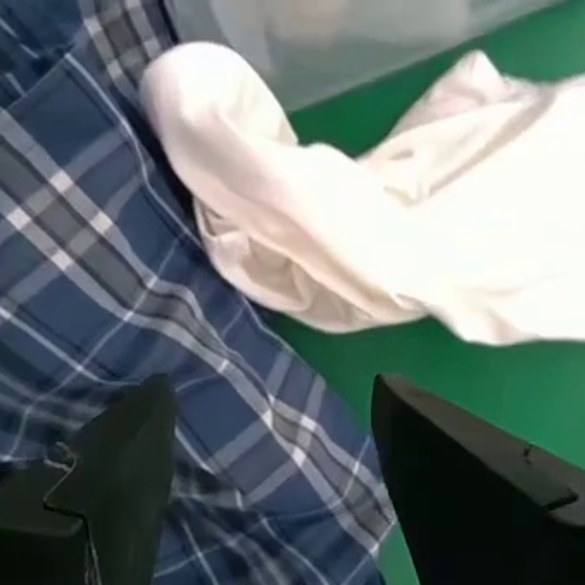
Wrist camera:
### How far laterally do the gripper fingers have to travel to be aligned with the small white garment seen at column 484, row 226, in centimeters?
right 9.6 centimeters

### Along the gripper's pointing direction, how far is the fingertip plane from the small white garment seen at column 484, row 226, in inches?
5.5 inches

